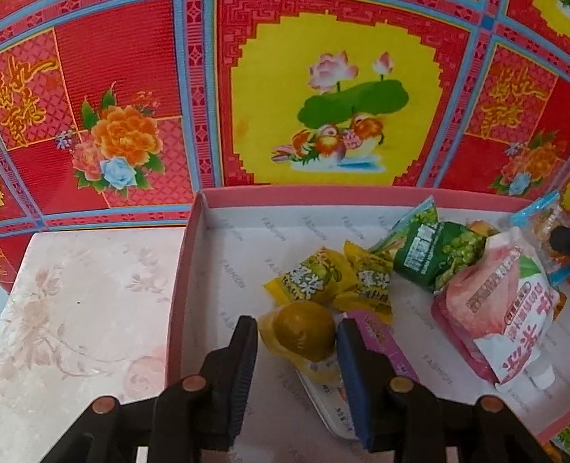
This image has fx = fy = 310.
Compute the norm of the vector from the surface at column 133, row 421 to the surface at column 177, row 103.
14.0 cm.
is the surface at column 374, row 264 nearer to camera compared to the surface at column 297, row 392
No.
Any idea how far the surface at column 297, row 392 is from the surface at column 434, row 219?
13.1 cm.
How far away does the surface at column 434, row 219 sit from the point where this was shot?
17.5 cm.
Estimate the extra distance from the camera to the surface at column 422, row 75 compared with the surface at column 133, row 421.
7.3 cm.
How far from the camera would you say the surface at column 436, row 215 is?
17.9 cm.
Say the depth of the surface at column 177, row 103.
13.9 cm.
